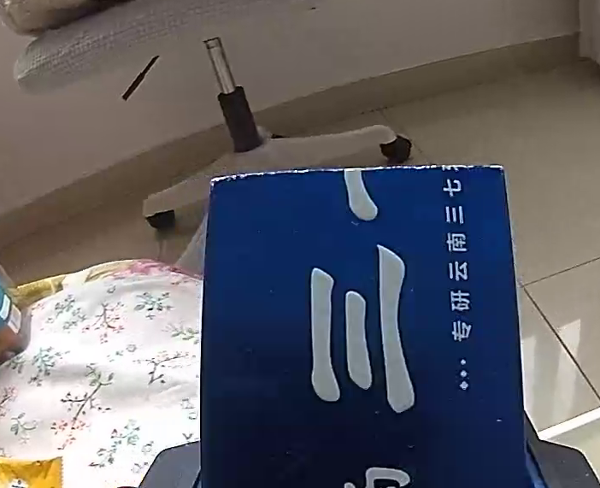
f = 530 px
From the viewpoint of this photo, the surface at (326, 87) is 132.5 centimetres away.
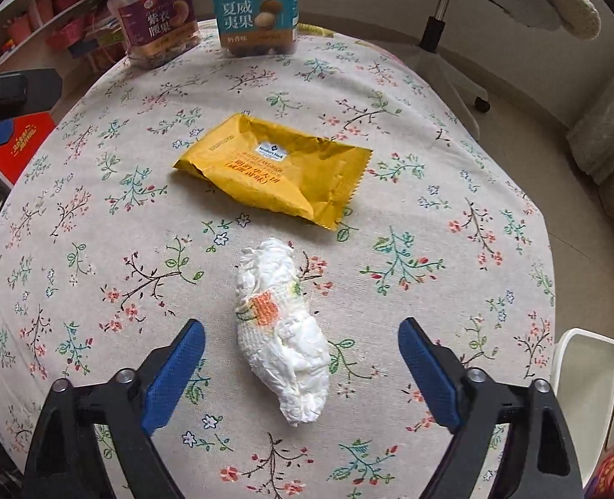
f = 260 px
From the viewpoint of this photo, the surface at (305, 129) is 20.1 centimetres away.
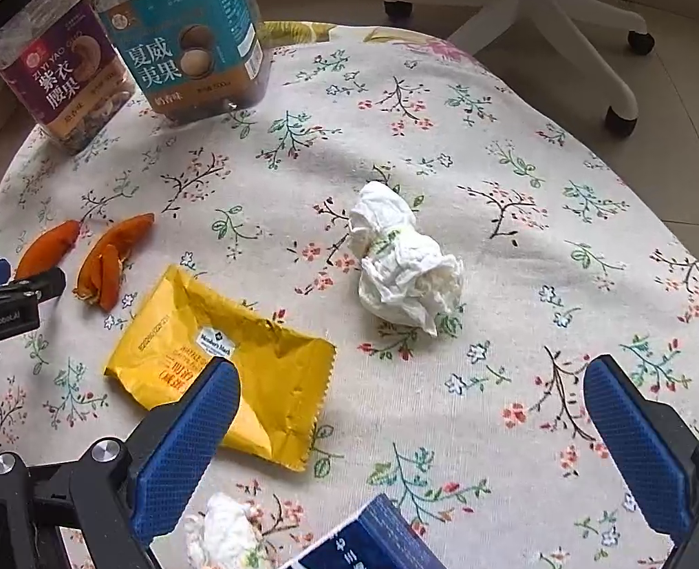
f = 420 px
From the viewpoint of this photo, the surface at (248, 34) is 25.3 centimetres away.
